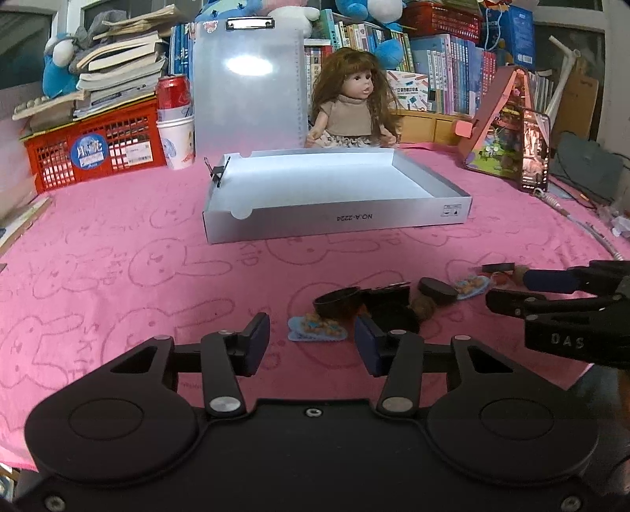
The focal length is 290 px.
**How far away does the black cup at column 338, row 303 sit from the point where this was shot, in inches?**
Close to 7.5 in.

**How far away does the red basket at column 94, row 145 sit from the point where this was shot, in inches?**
Close to 19.0 in.

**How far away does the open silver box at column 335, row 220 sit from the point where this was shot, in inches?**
Close to 11.5 in.

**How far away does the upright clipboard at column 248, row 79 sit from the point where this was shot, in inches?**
Close to 19.9 in.

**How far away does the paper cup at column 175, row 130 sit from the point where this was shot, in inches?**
Close to 18.6 in.

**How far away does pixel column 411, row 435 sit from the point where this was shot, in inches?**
Close to 1.9 in.

